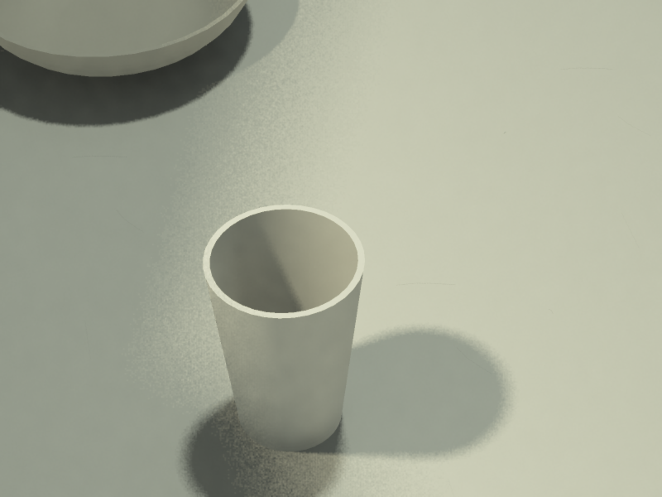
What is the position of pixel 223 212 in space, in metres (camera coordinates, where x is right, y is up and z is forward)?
(-0.059, 0.020, 0.906)

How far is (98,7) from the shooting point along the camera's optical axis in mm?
1037

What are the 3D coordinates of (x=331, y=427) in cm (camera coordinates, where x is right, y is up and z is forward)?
(0.0, -8.5, 78.6)

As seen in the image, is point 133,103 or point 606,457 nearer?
point 606,457

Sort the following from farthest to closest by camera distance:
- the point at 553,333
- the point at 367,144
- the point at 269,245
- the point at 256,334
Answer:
1. the point at 367,144
2. the point at 553,333
3. the point at 269,245
4. the point at 256,334

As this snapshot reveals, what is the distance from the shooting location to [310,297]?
78.5cm

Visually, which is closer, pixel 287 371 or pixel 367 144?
pixel 287 371

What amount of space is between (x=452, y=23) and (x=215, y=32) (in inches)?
6.18

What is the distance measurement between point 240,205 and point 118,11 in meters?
0.194

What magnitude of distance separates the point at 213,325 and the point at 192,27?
24.9 cm

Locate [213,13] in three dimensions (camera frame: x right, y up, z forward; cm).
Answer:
(-7.2, 14.4, 101.8)

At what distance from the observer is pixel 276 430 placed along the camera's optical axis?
77.2 centimetres

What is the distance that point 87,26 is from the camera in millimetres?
1022

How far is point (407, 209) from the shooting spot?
90.6 centimetres

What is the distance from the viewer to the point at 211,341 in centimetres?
83.7

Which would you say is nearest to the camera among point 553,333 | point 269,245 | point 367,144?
point 269,245

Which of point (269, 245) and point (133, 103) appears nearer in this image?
point (269, 245)

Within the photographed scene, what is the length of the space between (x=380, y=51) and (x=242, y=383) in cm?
31.8

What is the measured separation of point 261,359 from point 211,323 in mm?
119

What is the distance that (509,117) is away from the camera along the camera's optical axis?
3.155 ft

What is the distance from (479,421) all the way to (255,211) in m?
0.152

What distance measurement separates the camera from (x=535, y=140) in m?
0.946

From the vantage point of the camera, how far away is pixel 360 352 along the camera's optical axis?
830 millimetres
